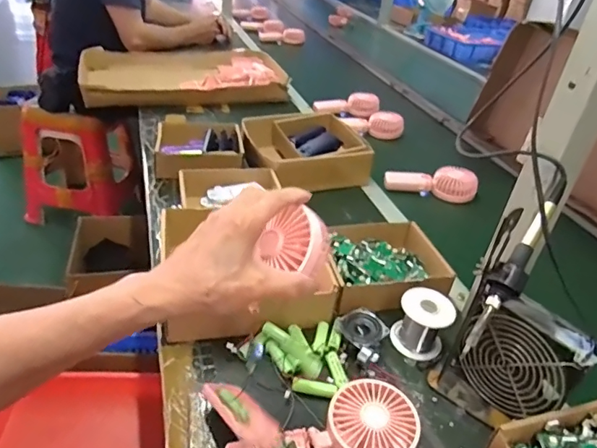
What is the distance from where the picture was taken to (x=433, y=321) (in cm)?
55.2

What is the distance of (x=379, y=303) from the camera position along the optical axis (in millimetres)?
612

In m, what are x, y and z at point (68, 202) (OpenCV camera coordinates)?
(-0.823, -0.076, 1.699)

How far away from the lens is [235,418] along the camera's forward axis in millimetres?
450

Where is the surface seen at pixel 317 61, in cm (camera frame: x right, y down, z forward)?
(6.8, -57.6, 167.9)

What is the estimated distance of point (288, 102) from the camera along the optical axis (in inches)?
48.94

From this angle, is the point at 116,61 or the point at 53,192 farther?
the point at 53,192

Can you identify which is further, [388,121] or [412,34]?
[412,34]

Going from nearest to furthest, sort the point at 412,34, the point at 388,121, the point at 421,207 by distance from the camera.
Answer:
the point at 421,207, the point at 388,121, the point at 412,34

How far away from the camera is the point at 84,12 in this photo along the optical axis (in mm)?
1410

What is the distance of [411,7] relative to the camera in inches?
82.61

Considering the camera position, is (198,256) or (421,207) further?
(421,207)

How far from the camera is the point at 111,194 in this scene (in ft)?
5.661

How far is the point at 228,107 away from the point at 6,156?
4.318ft

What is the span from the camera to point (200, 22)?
5.043 ft

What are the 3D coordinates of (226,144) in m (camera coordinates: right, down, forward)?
(-0.136, -0.151, 0.899)

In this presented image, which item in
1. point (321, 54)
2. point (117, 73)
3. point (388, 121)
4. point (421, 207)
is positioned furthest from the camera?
point (321, 54)

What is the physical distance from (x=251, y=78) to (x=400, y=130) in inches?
15.96

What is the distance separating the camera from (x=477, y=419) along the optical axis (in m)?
0.509

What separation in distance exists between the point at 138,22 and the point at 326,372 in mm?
1239

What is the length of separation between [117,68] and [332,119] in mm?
668

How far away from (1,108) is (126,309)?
2.054 metres

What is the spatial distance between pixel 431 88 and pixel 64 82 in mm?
1517
